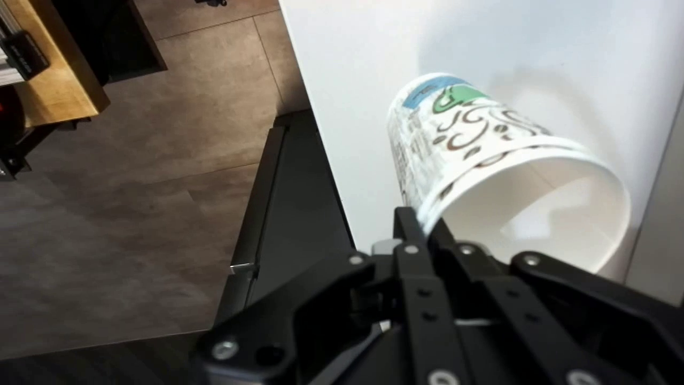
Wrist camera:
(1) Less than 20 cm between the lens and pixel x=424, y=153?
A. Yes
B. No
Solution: A
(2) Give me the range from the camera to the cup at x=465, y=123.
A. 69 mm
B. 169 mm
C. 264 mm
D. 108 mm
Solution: B
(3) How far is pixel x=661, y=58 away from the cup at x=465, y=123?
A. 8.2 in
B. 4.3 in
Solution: A
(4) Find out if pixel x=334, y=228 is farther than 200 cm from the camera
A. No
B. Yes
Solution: A
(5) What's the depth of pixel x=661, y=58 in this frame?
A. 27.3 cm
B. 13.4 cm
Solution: A
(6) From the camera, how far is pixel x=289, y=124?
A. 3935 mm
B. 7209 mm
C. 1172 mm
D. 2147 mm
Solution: C
